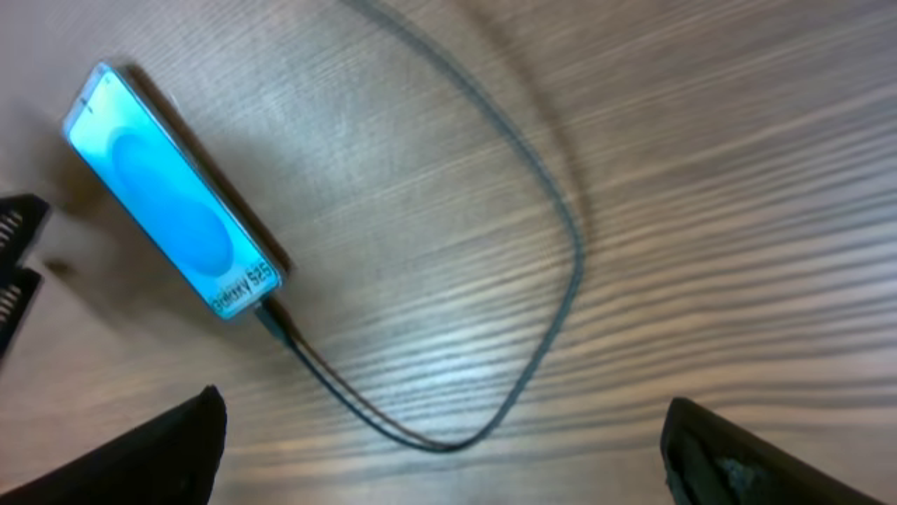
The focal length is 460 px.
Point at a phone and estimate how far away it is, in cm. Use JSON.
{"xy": [117, 132], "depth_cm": 24.9}
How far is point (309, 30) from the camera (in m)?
0.202
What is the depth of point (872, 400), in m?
0.197
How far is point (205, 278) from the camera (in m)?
0.275
